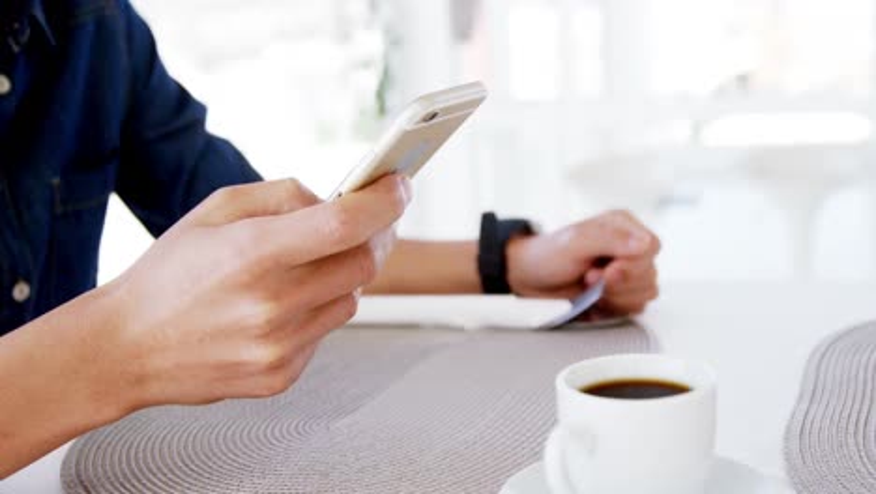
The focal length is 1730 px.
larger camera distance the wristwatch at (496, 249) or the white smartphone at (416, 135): the wristwatch
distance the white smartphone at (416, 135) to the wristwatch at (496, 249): 40.9 cm
